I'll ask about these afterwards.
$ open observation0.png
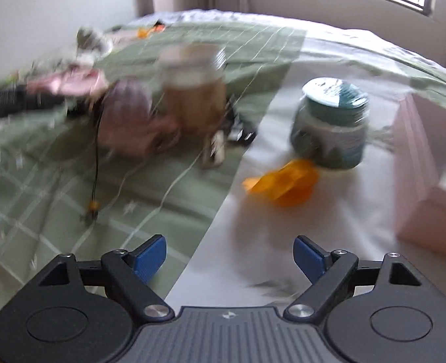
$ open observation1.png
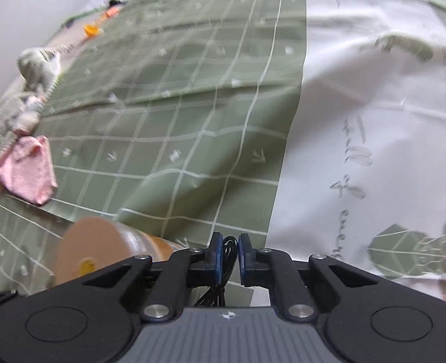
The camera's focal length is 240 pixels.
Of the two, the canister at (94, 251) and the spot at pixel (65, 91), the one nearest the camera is the canister at (94, 251).
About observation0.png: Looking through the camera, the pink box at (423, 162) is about 15.9 cm away.
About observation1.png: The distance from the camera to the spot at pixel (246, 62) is 30.0 cm.
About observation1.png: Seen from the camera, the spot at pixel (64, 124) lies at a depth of 35.6 cm.
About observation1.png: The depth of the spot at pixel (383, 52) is 23.8 cm.
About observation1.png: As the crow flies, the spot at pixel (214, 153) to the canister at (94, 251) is 13.8 cm.
